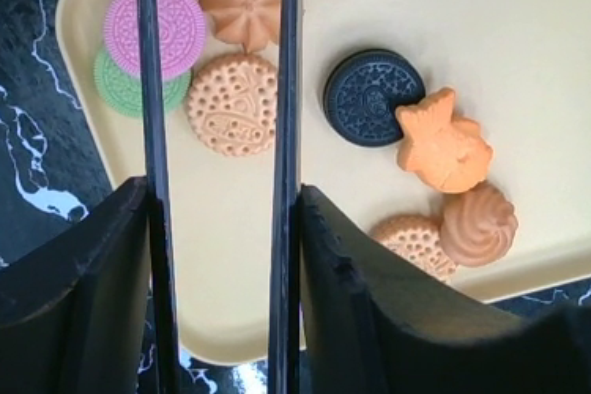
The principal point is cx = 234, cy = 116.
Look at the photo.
Query: pos of the orange swirl relative to cam, x right, y down, z forward, in millimeters
Result: (117, 50, 294)
Query: What is the position of the pink cookie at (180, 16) in millimeters, measured from the camera along the axes x right, y down, z forward?
Result: (-23, -43, 266)
